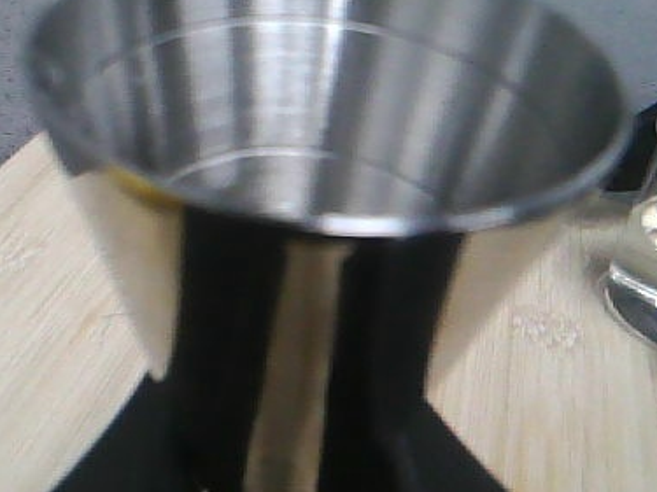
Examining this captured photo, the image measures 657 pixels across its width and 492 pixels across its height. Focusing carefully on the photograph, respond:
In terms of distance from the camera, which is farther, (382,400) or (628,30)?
(628,30)

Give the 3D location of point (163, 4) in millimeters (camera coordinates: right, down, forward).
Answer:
(-16, -23, 81)

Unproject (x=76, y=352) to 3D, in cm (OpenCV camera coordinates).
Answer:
(-6.7, 2.8, 23.1)

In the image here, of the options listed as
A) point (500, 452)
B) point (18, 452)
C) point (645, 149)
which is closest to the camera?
point (18, 452)

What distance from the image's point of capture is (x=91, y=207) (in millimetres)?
60

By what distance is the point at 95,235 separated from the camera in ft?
0.21

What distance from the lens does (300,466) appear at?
7.8 centimetres

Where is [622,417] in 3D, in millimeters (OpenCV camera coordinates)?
(78, 45, 245)

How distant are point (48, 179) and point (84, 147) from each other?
0.25m

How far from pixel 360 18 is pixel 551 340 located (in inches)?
7.64

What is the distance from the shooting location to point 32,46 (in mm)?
64

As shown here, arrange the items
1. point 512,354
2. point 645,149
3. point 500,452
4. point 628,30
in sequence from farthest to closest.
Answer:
point 628,30 → point 645,149 → point 512,354 → point 500,452

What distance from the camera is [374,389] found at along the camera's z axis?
0.07m

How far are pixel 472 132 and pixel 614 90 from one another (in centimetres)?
1.7

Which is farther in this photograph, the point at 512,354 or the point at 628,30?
the point at 628,30

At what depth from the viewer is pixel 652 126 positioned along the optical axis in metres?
0.28

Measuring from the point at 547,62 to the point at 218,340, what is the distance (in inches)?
1.65

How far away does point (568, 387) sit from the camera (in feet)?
0.82

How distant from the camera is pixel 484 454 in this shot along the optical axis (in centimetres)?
22.6

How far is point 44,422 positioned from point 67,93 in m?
0.16

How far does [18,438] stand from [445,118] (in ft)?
0.51

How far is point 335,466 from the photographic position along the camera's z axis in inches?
3.23

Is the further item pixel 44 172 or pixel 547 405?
pixel 44 172
